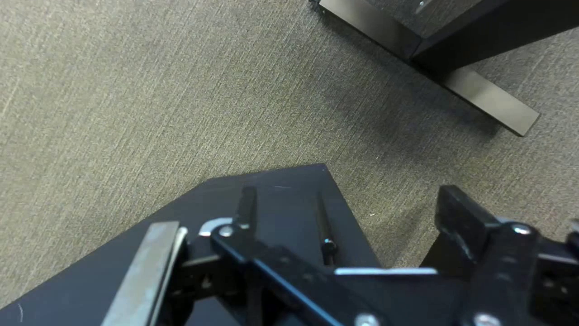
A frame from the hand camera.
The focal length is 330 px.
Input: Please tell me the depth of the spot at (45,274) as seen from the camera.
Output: 1079 mm
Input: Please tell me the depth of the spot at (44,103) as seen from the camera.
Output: 1018 mm
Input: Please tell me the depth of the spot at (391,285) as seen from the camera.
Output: 91 mm
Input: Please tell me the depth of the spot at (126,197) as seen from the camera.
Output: 1032 mm
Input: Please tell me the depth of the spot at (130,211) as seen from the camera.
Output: 1035 mm
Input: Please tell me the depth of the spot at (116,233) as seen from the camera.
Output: 1048 mm
